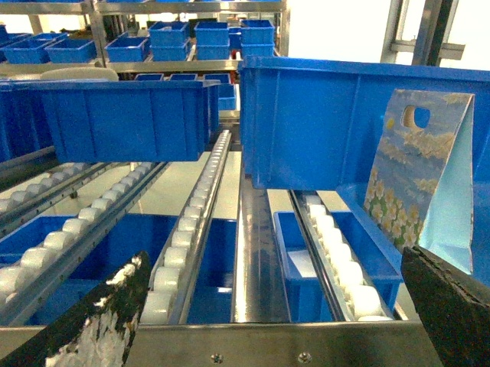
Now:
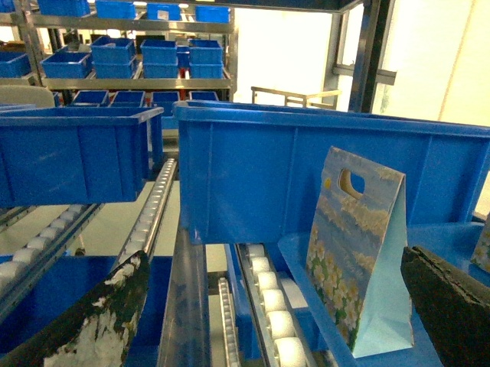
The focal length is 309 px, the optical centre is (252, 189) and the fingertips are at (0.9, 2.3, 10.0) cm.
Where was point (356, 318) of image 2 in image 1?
[415, 239]
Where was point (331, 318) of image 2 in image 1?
[392, 245]
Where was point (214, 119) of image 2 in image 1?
[282, 67]
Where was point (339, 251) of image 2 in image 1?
[400, 184]
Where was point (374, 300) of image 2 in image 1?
[434, 226]
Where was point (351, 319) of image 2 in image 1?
[409, 242]
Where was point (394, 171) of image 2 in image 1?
[463, 94]
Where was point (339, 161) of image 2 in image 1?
[403, 100]
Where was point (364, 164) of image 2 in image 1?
[431, 96]
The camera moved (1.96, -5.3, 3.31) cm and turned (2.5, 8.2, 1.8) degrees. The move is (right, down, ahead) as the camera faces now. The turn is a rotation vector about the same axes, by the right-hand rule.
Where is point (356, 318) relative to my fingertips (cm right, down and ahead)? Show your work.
In image 1: (415, 239)
Lens distortion: small
Without the rotation = (415, 239) rotated by (-2.5, -8.2, -1.8) degrees = (365, 245)
Disparity in y = 245 − 318 = -73 px
Pixels from centre = 245 − 189 = 56 px
Depth = (focal length × move down − pixels from centre × move ahead) / disparity = (309 × (-5.3) − 56 × 3.31) / (-73) = (-1637.7 − 185.36) / (-73) = -1823.06 / (-73) = 25.0 cm
Right of the camera ≈ 8.5 cm
Down from the camera ≈ 10.5 cm
From the fingertips = (right, down, depth) − fingertips = (8.5, 10.5, 25.0) − (0.9, 2.3, 10.0) = (7.6, 8.2, 15.0) cm
Would closing now pinch that exact spot? no
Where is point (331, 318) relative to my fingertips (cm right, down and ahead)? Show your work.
In image 1: (392, 245)
Lens distortion: small
Without the rotation = (392, 245) rotated by (-2.5, -8.2, -1.8) degrees = (344, 252)
Disparity in y = 252 − 318 = -66 px
Pixels from centre = 252 − 189 = 63 px
Depth = (focal length × move down − pixels from centre × move ahead) / disparity = (309 × (-5.3) − 63 × 3.31) / (-66) = (-1637.7 − 208.53) / (-66) = -1846.23 / (-66) = 28.0 cm
Right of the camera ≈ 7.3 cm
Down from the camera ≈ 11.8 cm
From the fingertips = (right, down, depth) − fingertips = (7.3, 11.8, 28.0) − (0.9, 2.3, 10.0) = (6.4, 9.5, 18.0) cm
Would closing now pinch that exact spot? no
